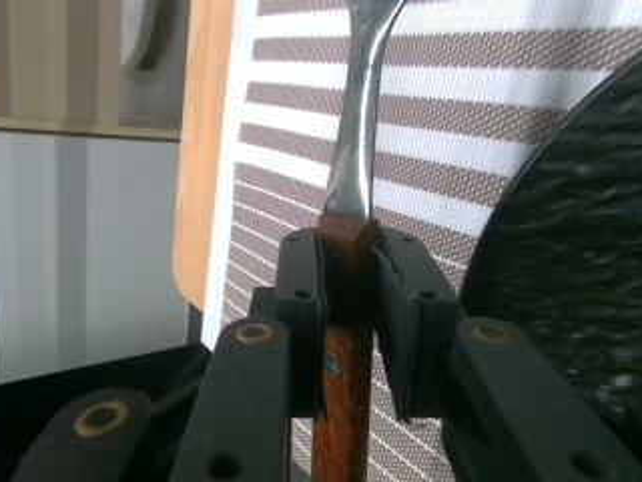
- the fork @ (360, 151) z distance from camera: 98 mm
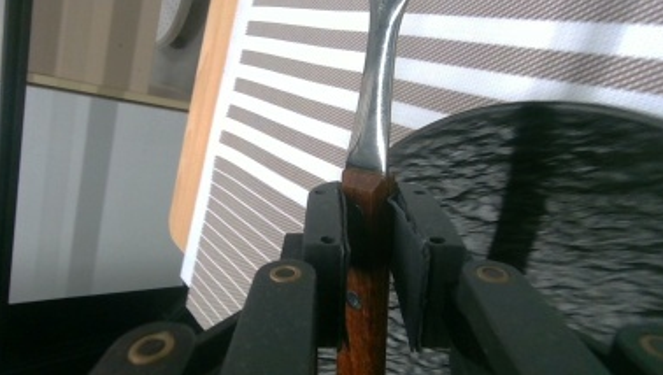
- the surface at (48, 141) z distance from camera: 1098 mm
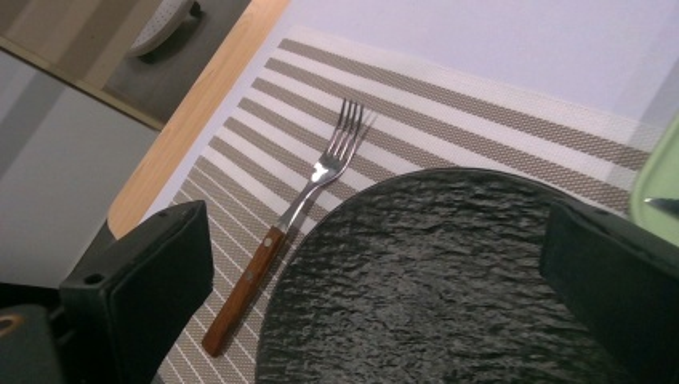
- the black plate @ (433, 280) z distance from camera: 188 mm
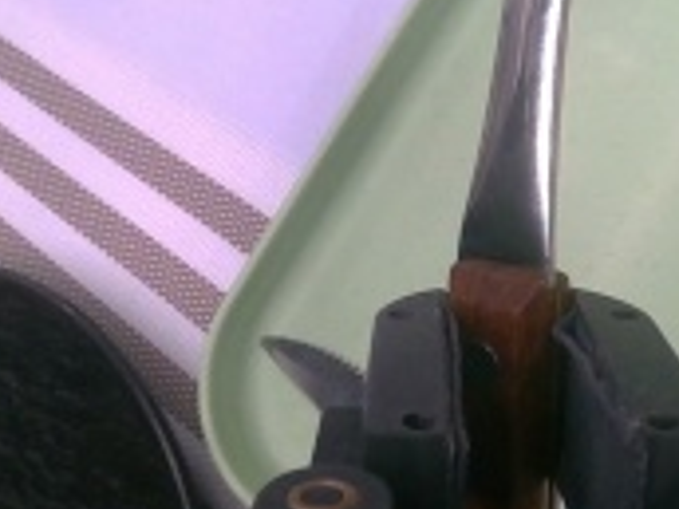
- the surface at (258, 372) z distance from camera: 210 mm
